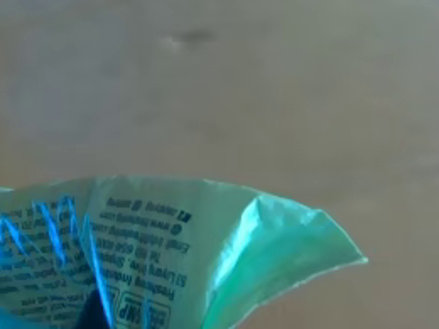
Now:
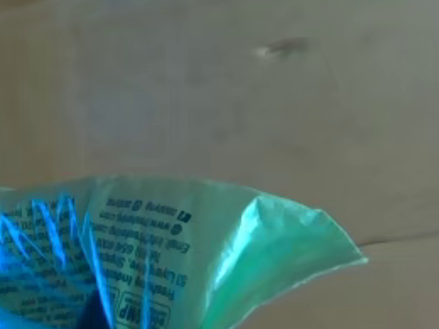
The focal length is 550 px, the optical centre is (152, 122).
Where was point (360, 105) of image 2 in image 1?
[260, 84]
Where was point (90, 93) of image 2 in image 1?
[15, 88]
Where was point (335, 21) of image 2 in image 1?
[232, 10]
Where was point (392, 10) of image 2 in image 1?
out of view
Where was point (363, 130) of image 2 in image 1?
[264, 106]
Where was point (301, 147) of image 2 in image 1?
[210, 125]
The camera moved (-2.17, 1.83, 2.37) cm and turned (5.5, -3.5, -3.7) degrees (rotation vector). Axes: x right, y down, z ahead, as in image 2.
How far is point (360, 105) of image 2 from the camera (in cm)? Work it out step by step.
Same point in image 1: (260, 84)
Lens distortion: small
Without the rotation = (260, 84) rotated by (-5.5, 3.5, 3.7) degrees = (296, 145)
Shift in x = 296 - 360 = -64 px
Pixels from centre = 296 - 152 = 144 px
Depth = (focal length * move right - pixels from centre * move ahead) / shift = (550 * (-2.17) - 144 * 2.37) / (-64) = (-1193.5 - 341.28) / (-64) = -1534.78 / (-64) = 24.0 cm
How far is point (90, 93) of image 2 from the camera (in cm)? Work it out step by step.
Same point in image 1: (15, 88)
Lens distortion: small
Without the rotation = (15, 88) rotated by (-5.5, 3.5, 3.7) degrees = (51, 133)
Shift in y = 133 - 93 = 40 px
Pixels from centre = 133 - 122 = 11 px
Depth = (focal length * move down - pixels from centre * move ahead) / shift = (550 * 1.83 - 11 * 2.37) / 40 = (1006.5 - 26.07) / 40 = 980.43 / 40 = 24.5 cm
